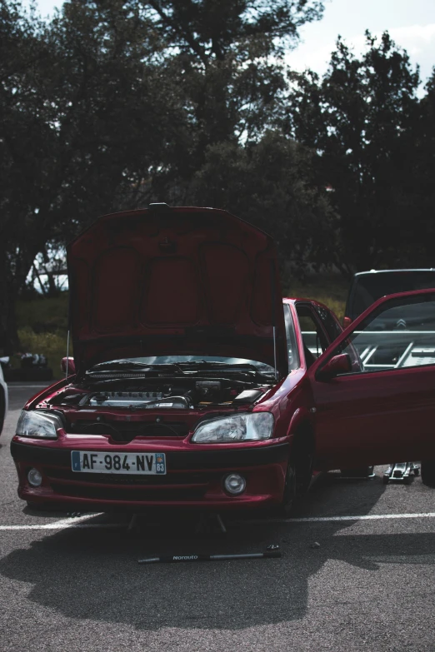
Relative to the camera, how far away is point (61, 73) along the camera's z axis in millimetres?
22375

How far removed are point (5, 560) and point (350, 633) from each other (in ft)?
6.99

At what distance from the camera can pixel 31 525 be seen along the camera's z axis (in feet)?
18.4

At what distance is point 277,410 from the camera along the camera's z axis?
16.2 ft

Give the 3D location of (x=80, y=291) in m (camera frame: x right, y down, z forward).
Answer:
(-0.98, -0.25, 6.11)

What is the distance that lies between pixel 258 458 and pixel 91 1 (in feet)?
80.3

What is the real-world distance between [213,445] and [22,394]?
10790 millimetres

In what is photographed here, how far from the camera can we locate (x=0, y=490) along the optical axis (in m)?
6.70

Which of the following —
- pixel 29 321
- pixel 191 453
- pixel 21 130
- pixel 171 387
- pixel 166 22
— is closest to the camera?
pixel 191 453

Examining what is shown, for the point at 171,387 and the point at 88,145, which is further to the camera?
the point at 88,145

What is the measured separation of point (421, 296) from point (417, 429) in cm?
90

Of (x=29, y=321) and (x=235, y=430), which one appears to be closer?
(x=235, y=430)

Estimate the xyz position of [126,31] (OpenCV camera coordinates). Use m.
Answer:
(-2.48, -8.01, 23.28)

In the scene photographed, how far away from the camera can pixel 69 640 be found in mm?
3447

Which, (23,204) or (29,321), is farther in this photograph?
(29,321)

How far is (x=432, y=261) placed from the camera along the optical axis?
3102 centimetres

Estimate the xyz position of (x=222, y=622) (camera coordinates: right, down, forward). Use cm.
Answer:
(2, 125, 362)

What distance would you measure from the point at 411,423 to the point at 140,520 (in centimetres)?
186

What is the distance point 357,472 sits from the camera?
22.9ft

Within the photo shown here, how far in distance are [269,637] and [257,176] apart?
25151mm

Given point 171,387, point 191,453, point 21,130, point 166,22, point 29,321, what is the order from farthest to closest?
point 166,22
point 29,321
point 21,130
point 171,387
point 191,453

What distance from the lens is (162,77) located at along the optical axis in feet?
78.5

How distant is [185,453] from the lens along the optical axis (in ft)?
15.4
